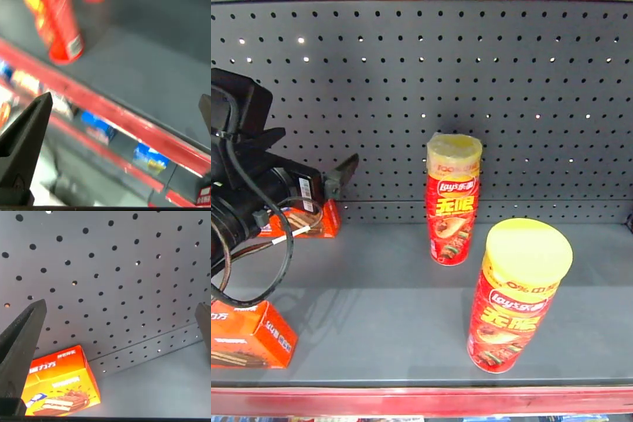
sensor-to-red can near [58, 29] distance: 28.2 centimeters
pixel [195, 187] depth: 57.7 centimeters
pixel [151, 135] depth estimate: 28.7 centimeters
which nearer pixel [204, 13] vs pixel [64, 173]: Pixel [204, 13]
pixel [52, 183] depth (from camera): 112.8 centimeters
